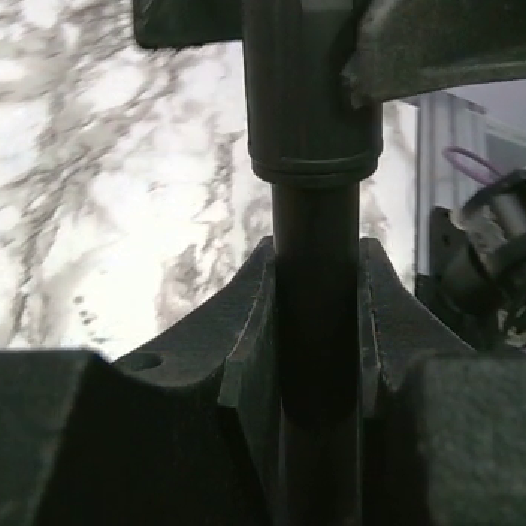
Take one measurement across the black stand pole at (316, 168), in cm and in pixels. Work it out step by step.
Physical size ≈ 2.1 cm
Endpoints: (256, 172), (375, 166)
Size in the image = sqrt((375 - 256)^2 + (172 - 166)^2) = 119 px
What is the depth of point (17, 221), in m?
0.454
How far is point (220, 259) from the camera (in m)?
0.501
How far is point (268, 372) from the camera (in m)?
0.068
